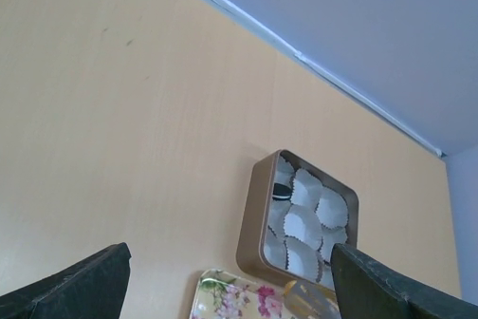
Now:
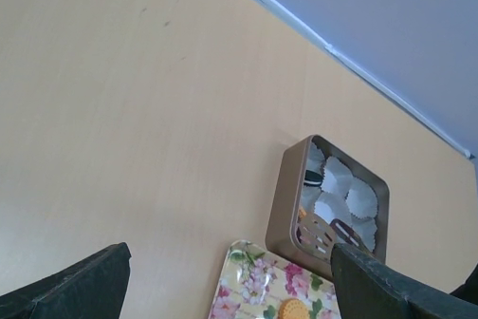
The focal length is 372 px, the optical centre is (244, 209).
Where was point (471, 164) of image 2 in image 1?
[443, 163]
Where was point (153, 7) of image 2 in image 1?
[111, 28]
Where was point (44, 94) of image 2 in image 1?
out of view
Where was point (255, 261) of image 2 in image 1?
[227, 287]
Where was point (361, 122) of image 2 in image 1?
[332, 131]
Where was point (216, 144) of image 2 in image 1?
[184, 169]
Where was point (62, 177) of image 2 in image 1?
[21, 221]
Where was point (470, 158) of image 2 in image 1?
[442, 156]
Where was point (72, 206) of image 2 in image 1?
[34, 251]
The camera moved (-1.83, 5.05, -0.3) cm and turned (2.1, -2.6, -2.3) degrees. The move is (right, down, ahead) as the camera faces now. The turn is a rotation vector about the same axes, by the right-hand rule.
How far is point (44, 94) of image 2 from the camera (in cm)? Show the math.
Same point in image 1: out of view, so can't triangulate
Depth by eye ≈ 39.3 cm
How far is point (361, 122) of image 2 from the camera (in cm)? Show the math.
Same point in image 1: (332, 131)
Lens distortion: small
Without the rotation = (332, 131) rotated by (-2.1, 2.6, 2.3) degrees = (352, 148)
Shift in y = 148 - 122 = 26 px
Pixels from centre = 148 - 209 = -61 px
Depth = (focal length * move down - pixels from centre * move ahead) / shift = (372 * 5.05 - (-61) * (-0.3)) / 26 = (1878.6 - 18.3) / 26 = 1860.3 / 26 = 71.5 cm
